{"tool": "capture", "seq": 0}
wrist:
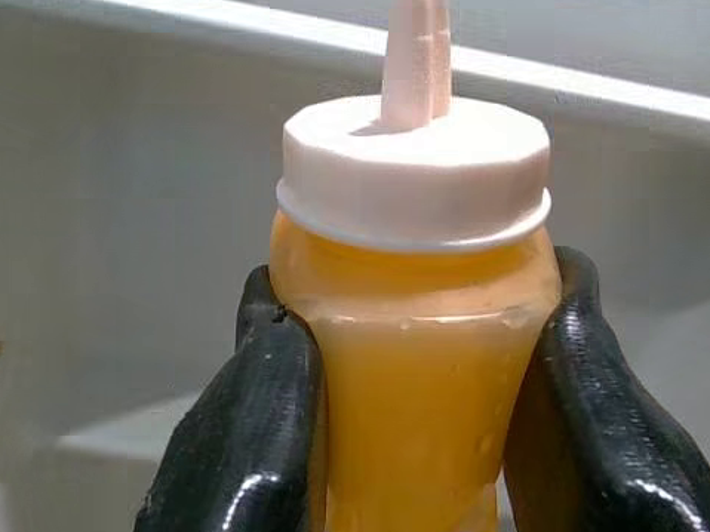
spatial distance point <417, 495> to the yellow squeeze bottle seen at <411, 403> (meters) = 0.017
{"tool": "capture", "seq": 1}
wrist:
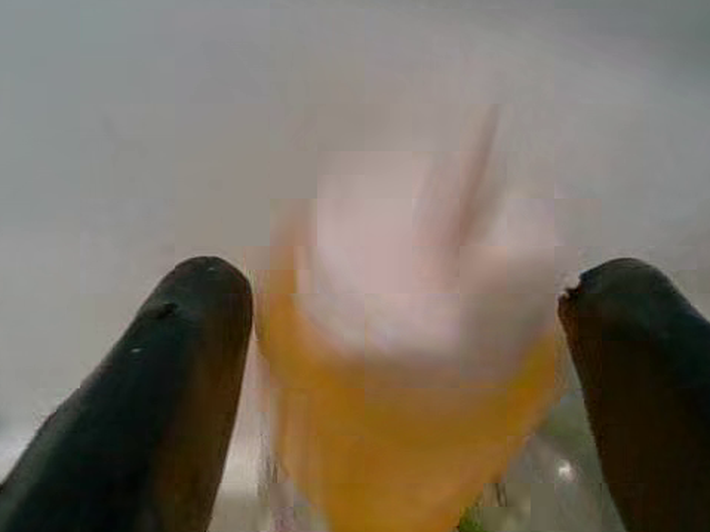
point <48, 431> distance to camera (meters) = 0.063
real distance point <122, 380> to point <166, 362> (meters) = 0.006
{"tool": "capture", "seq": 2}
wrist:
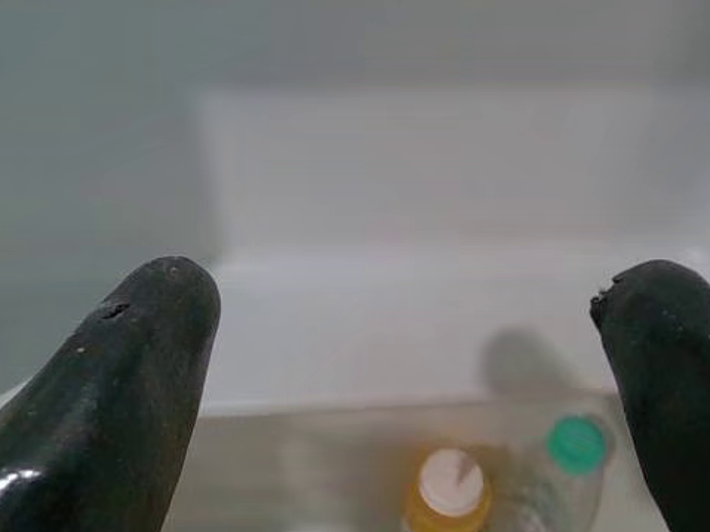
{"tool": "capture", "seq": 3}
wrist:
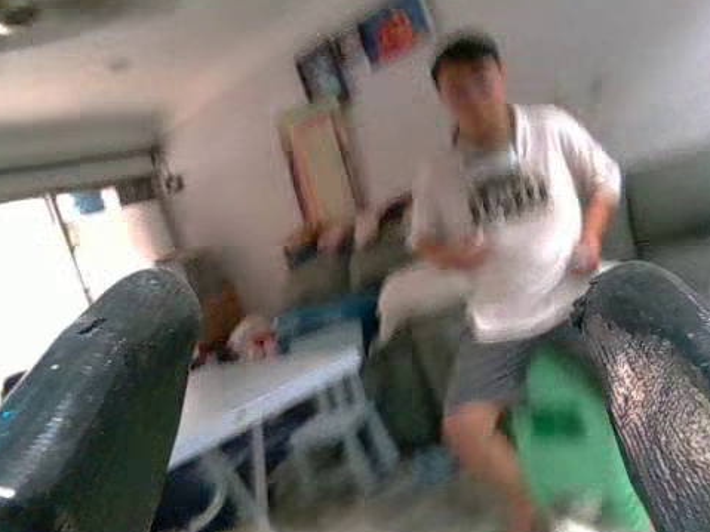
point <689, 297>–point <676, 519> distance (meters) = 0.029
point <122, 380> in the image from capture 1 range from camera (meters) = 0.066
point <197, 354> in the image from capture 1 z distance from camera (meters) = 0.073
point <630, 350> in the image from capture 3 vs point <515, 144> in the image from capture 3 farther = point <515, 144> in the image from capture 3
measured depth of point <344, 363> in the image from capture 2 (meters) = 0.199
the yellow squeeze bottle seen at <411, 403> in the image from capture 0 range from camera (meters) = 0.072
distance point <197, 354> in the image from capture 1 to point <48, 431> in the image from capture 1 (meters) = 0.018
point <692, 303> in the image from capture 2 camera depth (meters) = 0.079
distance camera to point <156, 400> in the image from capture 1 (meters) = 0.064
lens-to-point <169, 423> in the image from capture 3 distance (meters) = 0.084
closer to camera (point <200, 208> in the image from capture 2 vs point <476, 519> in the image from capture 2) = point <200, 208> in the image from capture 2
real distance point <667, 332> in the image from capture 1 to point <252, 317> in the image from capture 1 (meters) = 0.060
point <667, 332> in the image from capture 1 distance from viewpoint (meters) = 0.075
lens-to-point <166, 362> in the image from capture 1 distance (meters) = 0.070
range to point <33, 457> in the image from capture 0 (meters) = 0.261
